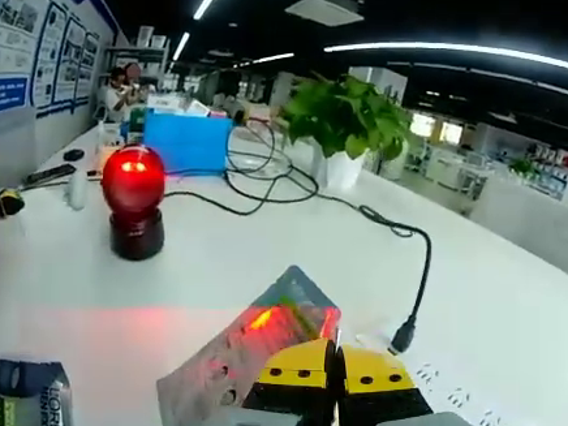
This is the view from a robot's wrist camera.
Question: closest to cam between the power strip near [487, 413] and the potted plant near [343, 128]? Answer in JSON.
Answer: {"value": "power strip"}

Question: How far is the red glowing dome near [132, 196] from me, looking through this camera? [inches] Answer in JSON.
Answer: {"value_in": 11.6}

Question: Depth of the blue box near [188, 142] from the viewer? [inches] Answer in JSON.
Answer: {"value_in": 24.2}

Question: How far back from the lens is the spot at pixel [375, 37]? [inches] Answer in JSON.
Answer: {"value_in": 149.3}

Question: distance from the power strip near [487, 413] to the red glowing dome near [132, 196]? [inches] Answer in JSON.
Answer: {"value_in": 17.1}

